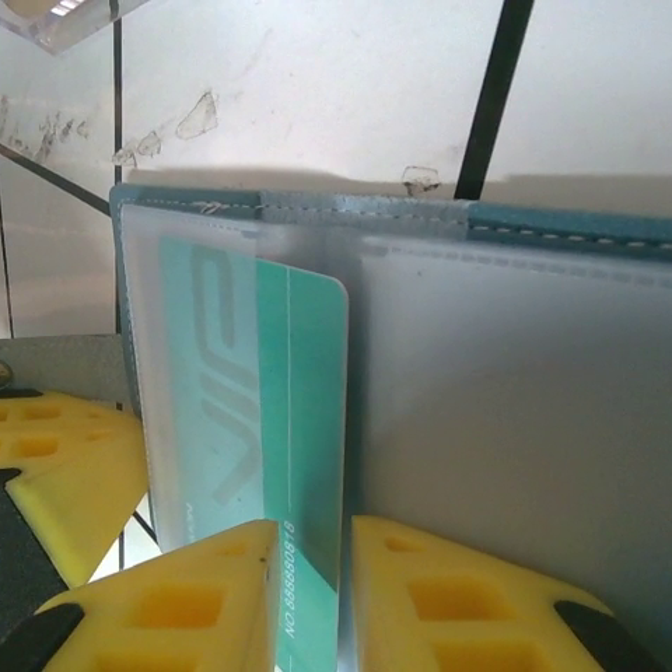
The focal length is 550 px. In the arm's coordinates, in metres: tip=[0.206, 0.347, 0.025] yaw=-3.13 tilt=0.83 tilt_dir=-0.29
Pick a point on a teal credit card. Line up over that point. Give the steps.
Teal credit card: pixel (255, 325)
Where the gripper would land: (326, 539)
Offset right in the image ≈ -0.016 m
Offset up in the image ≈ 0.036 m
Image right, in the arm's axes = (cos(yaw), sin(yaw)) = (cos(-3.13), sin(-3.13)) = (-1.000, -0.012)
Image up, in the arm's axes = (-sin(yaw), cos(yaw)) = (0.012, -1.000)
Move = offset right × image right + offset up × image up = -0.016 × (-1.000, -0.012) + 0.036 × (0.012, -1.000) = (0.016, -0.036) m
Goal = tip + move = (0.206, 0.347) + (0.016, -0.036) = (0.222, 0.311) m
Distance to move = √(0.016² + (-0.036)²) = 0.039 m
Lined up before moving (within 0.02 m)? 0.039 ≥ 0.02, so no
